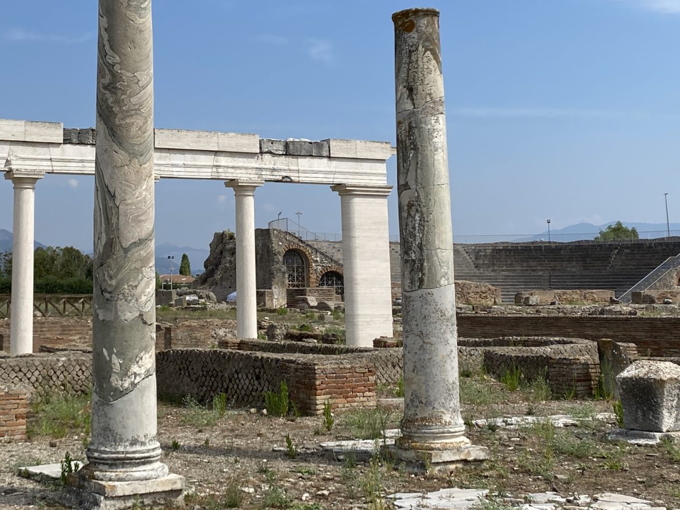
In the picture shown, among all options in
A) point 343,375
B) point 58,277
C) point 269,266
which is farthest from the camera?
point 269,266

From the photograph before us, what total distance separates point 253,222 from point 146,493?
50.5 feet

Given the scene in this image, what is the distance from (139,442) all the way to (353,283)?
649 inches

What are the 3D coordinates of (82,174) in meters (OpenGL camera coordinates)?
(-5.40, 1.65, -21.18)

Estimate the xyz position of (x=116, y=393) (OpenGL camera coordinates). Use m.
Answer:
(-1.72, -1.07, -7.94)

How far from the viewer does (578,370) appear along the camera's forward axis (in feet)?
51.5

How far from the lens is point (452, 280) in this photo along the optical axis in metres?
10.0

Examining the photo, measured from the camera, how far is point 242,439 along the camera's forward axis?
1138 centimetres

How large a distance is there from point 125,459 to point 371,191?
56.6 feet

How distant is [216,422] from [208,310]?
2560 cm

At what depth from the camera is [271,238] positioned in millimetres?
50643

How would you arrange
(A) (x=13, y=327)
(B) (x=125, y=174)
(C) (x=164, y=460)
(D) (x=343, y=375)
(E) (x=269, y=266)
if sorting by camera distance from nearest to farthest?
(B) (x=125, y=174) → (C) (x=164, y=460) → (D) (x=343, y=375) → (A) (x=13, y=327) → (E) (x=269, y=266)

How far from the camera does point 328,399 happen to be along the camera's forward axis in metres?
13.4

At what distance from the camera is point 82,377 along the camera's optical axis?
16049 mm

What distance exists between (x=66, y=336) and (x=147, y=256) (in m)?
21.4

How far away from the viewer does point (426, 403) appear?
10032mm

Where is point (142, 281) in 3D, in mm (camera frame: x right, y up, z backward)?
(-1571, -221, -8163)

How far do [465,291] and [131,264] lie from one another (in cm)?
3197

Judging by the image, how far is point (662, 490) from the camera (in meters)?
8.68

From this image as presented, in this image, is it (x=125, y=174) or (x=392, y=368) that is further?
(x=392, y=368)

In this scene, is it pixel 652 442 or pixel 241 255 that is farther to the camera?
pixel 241 255

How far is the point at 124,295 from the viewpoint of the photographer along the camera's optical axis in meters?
8.05
